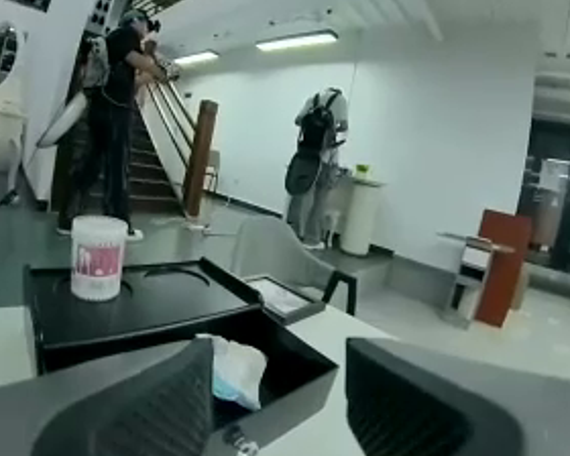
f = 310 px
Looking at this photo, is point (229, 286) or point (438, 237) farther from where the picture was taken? point (438, 237)
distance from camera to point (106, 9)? 6.13 m
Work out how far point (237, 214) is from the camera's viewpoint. 3.99 m
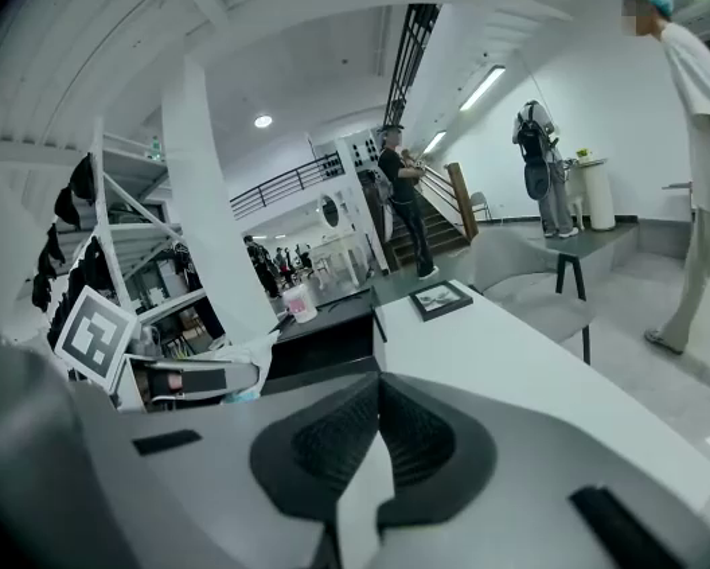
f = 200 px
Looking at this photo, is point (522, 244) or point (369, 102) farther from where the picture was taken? point (369, 102)
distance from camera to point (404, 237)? 3.23 m
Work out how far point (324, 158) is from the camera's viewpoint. 6.31 m
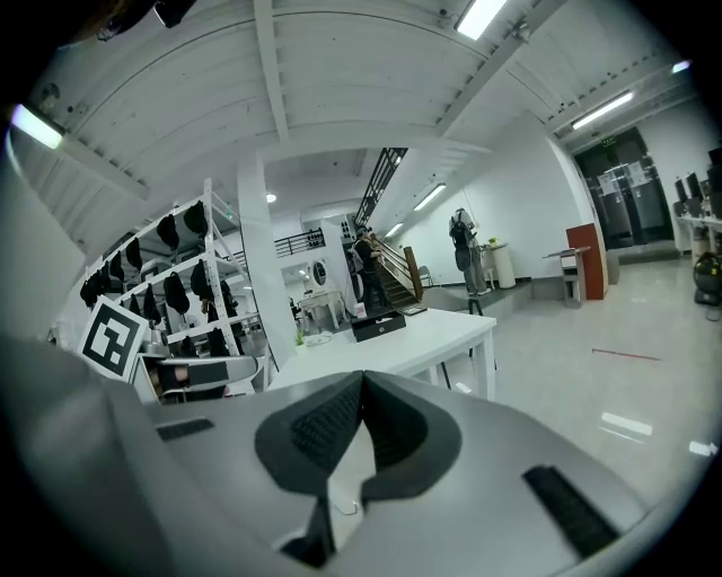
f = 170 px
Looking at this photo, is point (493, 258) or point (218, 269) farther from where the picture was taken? point (493, 258)
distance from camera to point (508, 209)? 2.32 m
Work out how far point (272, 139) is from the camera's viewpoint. 1.33 m
